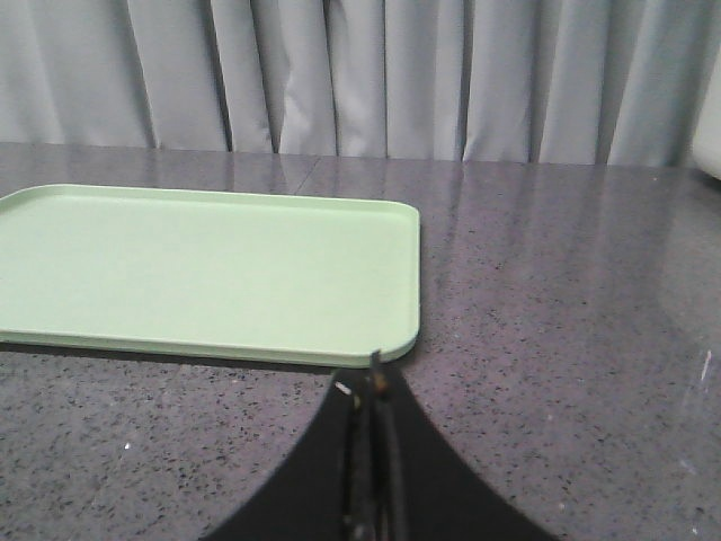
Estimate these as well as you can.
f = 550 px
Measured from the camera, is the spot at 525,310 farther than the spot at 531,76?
no
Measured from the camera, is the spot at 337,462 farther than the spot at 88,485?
no
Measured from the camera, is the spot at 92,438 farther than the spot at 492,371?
no
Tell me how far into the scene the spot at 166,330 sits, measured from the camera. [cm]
31.8 cm
